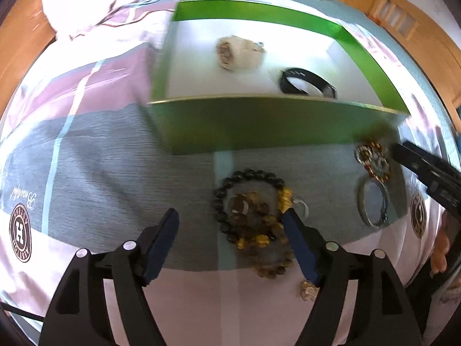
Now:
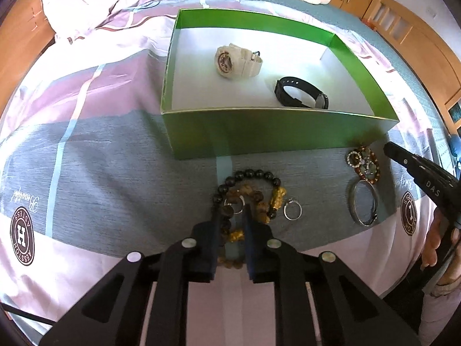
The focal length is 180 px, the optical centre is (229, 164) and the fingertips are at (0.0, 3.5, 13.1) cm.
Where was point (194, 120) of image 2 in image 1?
[189, 110]
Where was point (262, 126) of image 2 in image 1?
[264, 117]
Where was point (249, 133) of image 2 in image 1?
[249, 127]
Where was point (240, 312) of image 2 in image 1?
[238, 320]
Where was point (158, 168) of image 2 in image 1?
[153, 163]
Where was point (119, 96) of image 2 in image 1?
[116, 91]
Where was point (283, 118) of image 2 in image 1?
[287, 108]
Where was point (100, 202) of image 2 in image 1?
[94, 199]
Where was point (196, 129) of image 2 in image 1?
[192, 121]
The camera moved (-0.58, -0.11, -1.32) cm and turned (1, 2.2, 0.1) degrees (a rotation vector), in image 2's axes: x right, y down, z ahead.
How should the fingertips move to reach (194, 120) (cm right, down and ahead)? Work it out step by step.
Same point in image 1: (189, 110)
Lens distortion: too large to triangulate
Depth ≈ 11.6 cm
Right of the camera ≈ -2.3 cm
Down from the camera ≈ -3.0 cm
Offset = (right, down, depth) − fingertips = (-2.3, -3.0, 11.6) − (0.0, 3.5, 13.1) = (-2.3, -6.5, -1.5) cm
If I closed now, would that point be between the fingertips? no
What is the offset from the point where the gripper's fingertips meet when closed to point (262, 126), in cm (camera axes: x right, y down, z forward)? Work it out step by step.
Same point in image 1: (264, 117)
Lens distortion: small
With the camera's turn undone = (264, 117) rotated by (-1, -2.2, -0.1) degrees = (257, 121)
Parallax in x = 257 − 262 = -5 px, too small to triangulate
Depth ≈ 13.5 cm
Right of the camera = (x − centre x) × depth / focal length = (262 − 229) × 13.5 / 180 = 2.5 cm
Down from the camera = (y − centre y) × depth / focal length = (126 − 164) × 13.5 / 180 = -2.9 cm
Offset = (right, down, depth) − fingertips = (2.5, -2.9, 13.5) − (0.0, 3.5, 13.1) = (2.5, -6.4, 0.4) cm
If I closed now, would that point be between the fingertips? no
